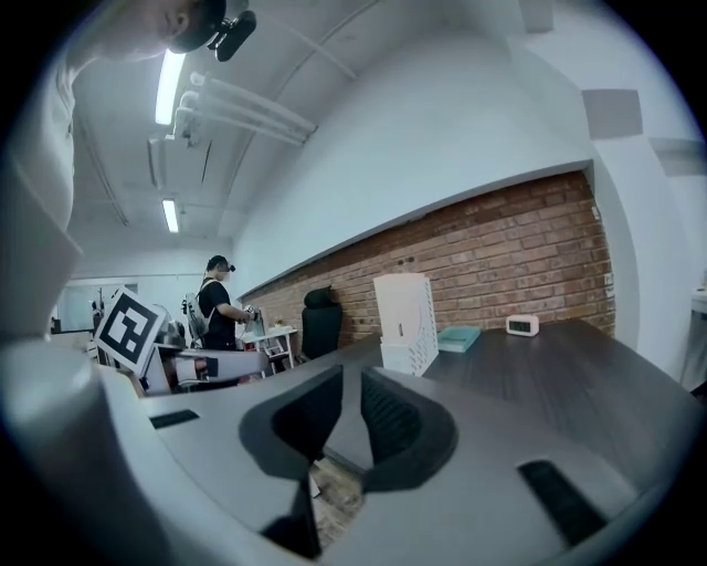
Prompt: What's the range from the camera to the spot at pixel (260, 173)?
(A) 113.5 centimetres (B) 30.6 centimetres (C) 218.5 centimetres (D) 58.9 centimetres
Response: C

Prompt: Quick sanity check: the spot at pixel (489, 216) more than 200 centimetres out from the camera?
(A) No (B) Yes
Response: A

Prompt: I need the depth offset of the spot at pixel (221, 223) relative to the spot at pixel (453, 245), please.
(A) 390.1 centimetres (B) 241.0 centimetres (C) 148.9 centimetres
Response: B

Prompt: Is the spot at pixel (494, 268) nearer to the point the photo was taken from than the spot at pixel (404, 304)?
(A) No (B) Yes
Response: A

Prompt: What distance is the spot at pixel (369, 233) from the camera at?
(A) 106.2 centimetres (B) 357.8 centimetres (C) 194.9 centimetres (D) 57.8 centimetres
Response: A

